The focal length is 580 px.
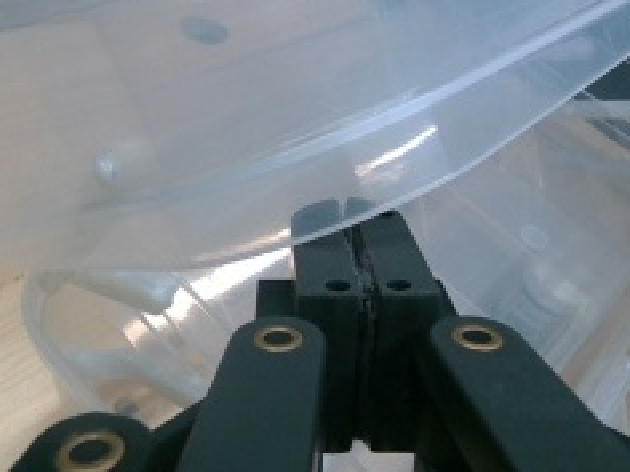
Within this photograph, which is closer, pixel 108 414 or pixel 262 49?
pixel 108 414

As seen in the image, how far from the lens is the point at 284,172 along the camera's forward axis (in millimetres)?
110

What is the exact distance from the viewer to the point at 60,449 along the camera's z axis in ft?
0.192

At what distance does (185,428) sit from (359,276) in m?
0.038

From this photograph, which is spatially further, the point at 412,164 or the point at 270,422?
the point at 412,164

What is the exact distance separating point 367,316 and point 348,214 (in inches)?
1.07

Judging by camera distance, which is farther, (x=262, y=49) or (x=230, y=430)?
(x=262, y=49)

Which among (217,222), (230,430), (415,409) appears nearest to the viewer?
(230,430)

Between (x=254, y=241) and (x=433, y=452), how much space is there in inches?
1.92

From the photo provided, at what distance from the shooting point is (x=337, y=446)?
89 mm

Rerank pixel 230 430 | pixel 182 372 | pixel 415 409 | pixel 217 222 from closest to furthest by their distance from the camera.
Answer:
pixel 230 430 < pixel 415 409 < pixel 217 222 < pixel 182 372

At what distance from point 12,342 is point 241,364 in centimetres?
27.9

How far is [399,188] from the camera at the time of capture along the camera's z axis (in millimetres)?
117

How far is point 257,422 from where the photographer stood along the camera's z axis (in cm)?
6.2

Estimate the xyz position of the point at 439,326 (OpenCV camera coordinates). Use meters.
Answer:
(0.017, 0.013, 0.081)

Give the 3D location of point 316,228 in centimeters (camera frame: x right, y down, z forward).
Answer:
(0.0, -0.1, 10.8)

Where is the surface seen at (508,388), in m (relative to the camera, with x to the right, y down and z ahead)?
(0.023, 0.018, 0.068)

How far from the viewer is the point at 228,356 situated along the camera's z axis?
0.074 metres

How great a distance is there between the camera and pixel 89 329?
296mm

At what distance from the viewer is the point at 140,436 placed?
61 mm

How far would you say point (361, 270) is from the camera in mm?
99

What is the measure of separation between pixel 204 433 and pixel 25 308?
27.7cm

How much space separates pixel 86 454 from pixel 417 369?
0.046 m
